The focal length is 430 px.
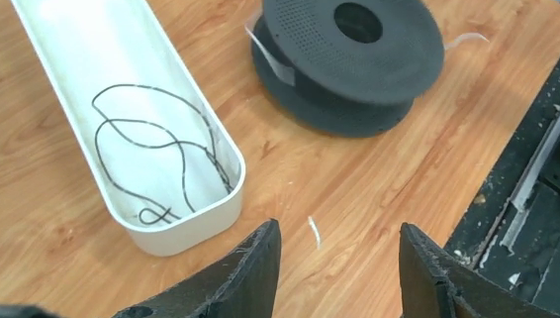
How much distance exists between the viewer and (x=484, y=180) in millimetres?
454

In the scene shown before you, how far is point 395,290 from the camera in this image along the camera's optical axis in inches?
15.15

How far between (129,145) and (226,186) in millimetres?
101

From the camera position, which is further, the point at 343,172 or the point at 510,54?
the point at 510,54

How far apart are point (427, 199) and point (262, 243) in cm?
35.3

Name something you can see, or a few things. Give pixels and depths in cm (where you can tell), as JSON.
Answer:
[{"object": "small white scrap", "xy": [314, 229], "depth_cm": 40.9}, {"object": "long white tray", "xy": [226, 159]}, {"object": "whitish cable", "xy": [473, 34]}, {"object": "black spool", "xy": [351, 39]}, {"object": "thin dark cable", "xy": [153, 147]}]

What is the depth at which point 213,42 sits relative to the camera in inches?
20.05

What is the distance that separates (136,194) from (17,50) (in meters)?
0.208

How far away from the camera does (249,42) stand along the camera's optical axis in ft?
1.689

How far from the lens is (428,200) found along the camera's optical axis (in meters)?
0.433

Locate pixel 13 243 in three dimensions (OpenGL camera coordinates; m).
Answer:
(-0.218, -0.070, -0.383)

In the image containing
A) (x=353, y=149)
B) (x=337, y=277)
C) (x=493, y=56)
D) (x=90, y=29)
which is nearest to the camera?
(x=337, y=277)

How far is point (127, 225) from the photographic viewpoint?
0.314 meters

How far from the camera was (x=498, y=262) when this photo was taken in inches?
15.86

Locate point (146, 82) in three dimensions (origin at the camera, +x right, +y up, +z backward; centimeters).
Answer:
(-13.5, 7.8, -47.0)

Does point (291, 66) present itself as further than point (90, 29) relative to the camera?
No

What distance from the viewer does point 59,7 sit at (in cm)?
50.6

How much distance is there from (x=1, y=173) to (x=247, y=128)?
0.721 feet
